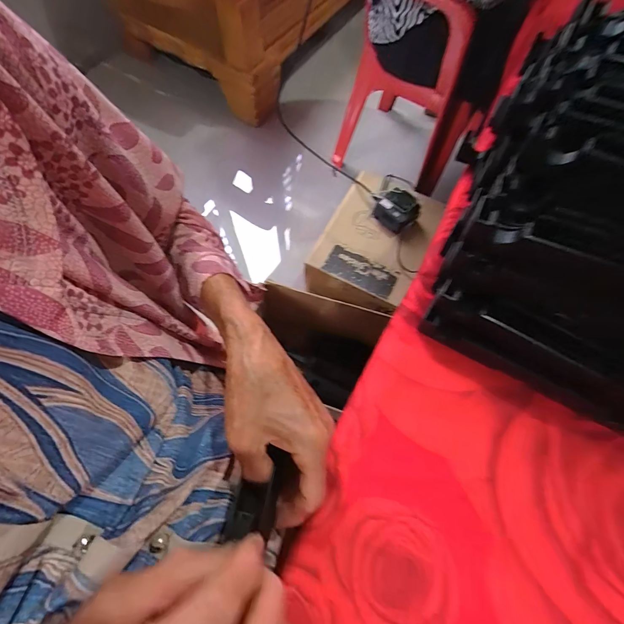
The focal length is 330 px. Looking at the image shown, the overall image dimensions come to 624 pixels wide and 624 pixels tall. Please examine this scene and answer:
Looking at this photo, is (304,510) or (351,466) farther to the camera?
(351,466)

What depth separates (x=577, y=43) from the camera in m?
0.30

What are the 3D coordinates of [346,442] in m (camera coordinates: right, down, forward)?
(0.030, 0.112, 0.286)

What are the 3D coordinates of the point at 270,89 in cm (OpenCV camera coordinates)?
(-13.0, -70.0, 104.4)

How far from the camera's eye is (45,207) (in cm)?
14.7

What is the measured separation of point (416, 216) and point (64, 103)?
0.70 m

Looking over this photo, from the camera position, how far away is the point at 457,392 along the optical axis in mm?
304

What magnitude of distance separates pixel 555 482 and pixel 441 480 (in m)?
0.09

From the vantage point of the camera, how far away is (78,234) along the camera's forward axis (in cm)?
18.8

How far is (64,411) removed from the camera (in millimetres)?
164

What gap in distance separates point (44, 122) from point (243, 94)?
45.76 inches

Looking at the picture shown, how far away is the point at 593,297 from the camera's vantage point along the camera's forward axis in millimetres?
247

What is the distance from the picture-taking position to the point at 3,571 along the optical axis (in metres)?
0.15

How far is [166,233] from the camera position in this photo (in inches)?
10.92

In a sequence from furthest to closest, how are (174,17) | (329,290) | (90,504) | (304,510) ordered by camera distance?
(174,17) > (329,290) > (304,510) > (90,504)

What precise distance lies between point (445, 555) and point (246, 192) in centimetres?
164.2

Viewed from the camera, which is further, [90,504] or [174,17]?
[174,17]

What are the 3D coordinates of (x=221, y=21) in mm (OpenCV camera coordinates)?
(-242, -783, 894)

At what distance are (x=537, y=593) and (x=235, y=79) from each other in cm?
133.0

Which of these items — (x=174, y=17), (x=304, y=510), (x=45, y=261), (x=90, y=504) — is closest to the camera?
(x=45, y=261)

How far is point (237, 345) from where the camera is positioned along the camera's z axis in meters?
0.24

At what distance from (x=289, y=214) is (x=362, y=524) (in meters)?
1.63

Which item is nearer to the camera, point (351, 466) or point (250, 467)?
point (250, 467)
